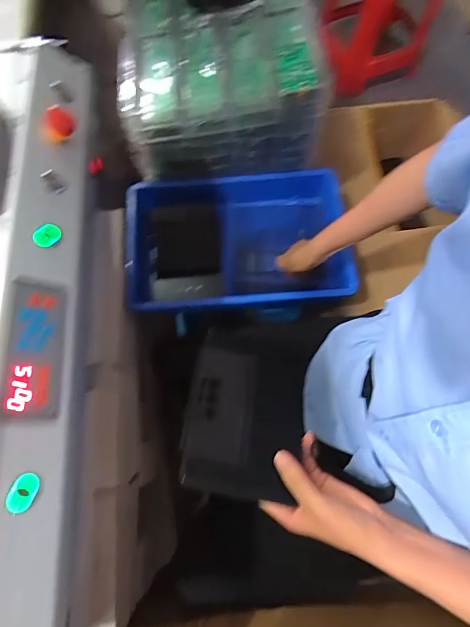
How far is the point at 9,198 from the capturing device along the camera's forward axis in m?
0.31

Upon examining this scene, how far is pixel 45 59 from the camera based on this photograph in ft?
1.26

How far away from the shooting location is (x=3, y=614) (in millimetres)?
240

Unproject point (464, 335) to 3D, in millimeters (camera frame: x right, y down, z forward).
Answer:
(150, 14, 251)

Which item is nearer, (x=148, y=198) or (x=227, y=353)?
(x=227, y=353)

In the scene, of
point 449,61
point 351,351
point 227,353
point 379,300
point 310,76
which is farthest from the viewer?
point 449,61

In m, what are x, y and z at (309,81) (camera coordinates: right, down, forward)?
(0.121, -0.379, 0.614)

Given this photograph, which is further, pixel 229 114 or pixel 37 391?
pixel 229 114

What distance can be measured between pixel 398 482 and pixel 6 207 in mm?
467

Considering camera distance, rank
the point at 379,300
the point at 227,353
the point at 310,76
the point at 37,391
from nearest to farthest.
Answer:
the point at 37,391
the point at 227,353
the point at 310,76
the point at 379,300

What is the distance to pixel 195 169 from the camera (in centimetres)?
73.6

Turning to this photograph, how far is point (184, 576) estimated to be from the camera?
59.7cm

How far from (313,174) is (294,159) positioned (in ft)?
0.18

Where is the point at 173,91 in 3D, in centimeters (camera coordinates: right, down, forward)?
(-11.0, -39.0, 64.4)

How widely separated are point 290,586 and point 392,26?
71.41 inches

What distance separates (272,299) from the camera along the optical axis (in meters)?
0.69

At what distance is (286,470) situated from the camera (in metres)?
0.38

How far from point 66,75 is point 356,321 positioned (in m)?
0.49

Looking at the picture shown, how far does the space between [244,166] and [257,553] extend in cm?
70.2

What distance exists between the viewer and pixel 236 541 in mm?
607

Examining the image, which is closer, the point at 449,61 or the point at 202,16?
the point at 202,16

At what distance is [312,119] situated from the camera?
660 millimetres

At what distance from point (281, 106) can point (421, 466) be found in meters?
0.57
